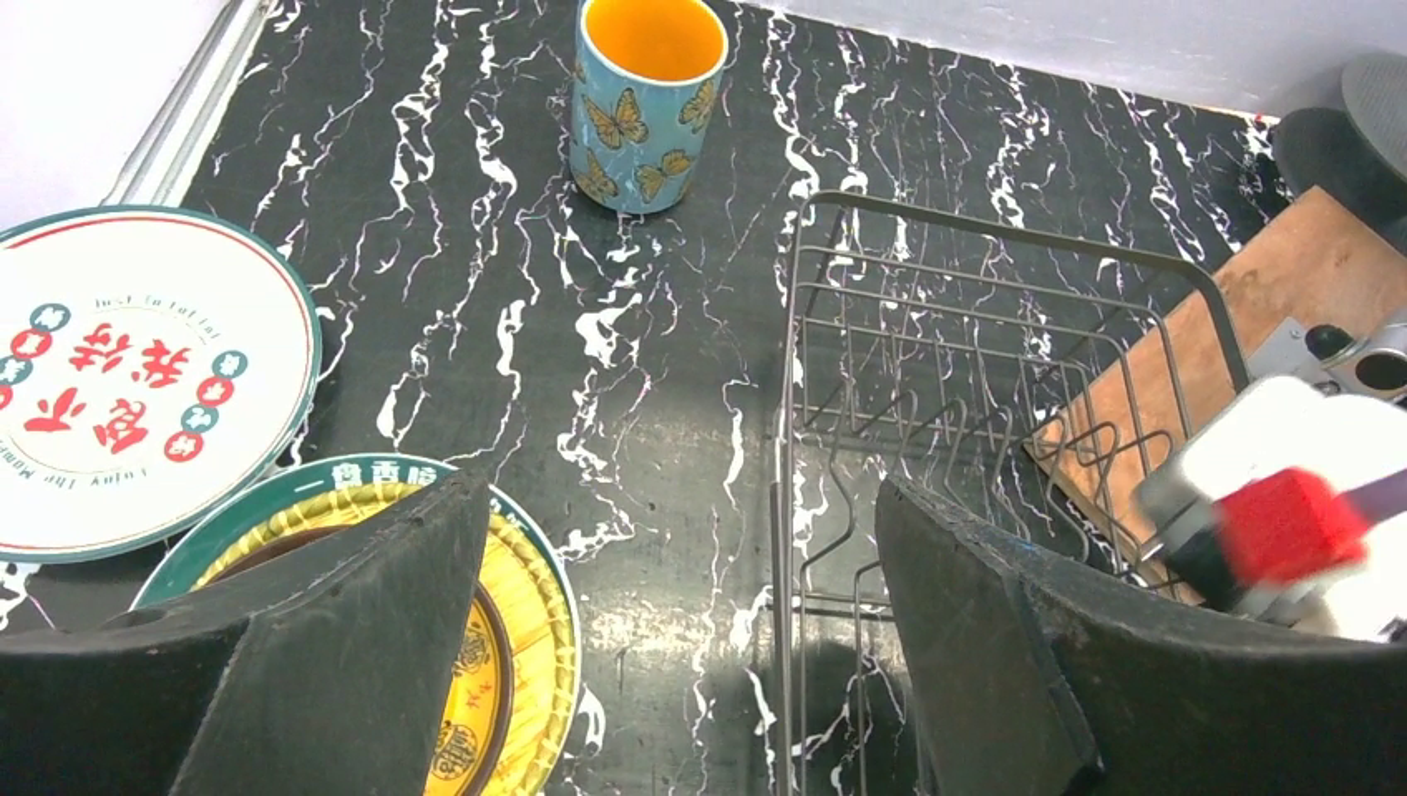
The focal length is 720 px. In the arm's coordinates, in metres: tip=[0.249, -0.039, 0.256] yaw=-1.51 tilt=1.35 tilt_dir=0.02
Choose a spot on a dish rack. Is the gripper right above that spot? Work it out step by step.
Dish rack: pixel (944, 352)
Going straight down, the gripper lands at: (589, 655)
Error right in the picture ≈ 0.229 m
Error up in the picture ≈ 0.203 m
Picture right, in the arm's axes = (cos(yaw), sin(yaw)) = (cos(-1.51), sin(-1.51)) = (0.061, -0.998)
Picture up, in the arm's axes = (-sin(yaw), cos(yaw)) = (0.998, 0.061)
Move = error right · picture right + error up · picture up = 0.229 · (0.061, -0.998) + 0.203 · (0.998, 0.061) = (0.217, -0.216) m
New position = tip + move = (0.249, -0.039) + (0.217, -0.216) = (0.466, -0.255) m
Distance to move = √(0.217² + (-0.216)²) = 0.306 m
Lined up (within 0.02 m)? 0.306 ≥ 0.02, so no
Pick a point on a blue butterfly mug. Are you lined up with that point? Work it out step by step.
Blue butterfly mug: pixel (652, 42)
Going straight down, the gripper lands at: (589, 655)
Error right in the picture ≈ 0.009 m
Error up in the picture ≈ 0.348 m
Picture right, in the arm's axes = (cos(yaw), sin(yaw)) = (cos(-1.51), sin(-1.51)) = (0.061, -0.998)
Picture up, in the arm's axes = (-sin(yaw), cos(yaw)) = (0.998, 0.061)
Move = error right · picture right + error up · picture up = 0.009 · (0.061, -0.998) + 0.348 · (0.998, 0.061) = (0.348, 0.012) m
New position = tip + move = (0.249, -0.039) + (0.348, 0.012) = (0.597, -0.027) m
Distance to move = √(0.348² + 0.012²) = 0.348 m
Lined up (within 0.02 m)? 0.348 ≥ 0.02, so no
